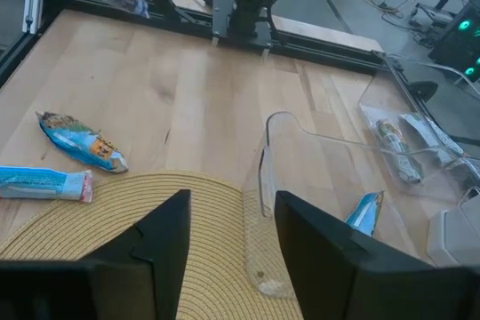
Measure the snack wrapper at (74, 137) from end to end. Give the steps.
Real span ≈ 12.8 cm
Edges: (37, 114), (124, 170)
Span in pixels = √((124 - 37)² + (170 - 114)²) = 103 px
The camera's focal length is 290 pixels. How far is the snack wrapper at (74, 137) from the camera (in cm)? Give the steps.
Depth = focal length × real span / span in pixels = 290 × 12.8 / 103 = 36.0 cm
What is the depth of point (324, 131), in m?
0.480
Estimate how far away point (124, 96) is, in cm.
42.8
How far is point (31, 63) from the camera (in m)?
0.432
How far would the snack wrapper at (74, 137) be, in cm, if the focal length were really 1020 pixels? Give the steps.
Depth = focal length × real span / span in pixels = 1020 × 12.8 / 103 = 126.8 cm
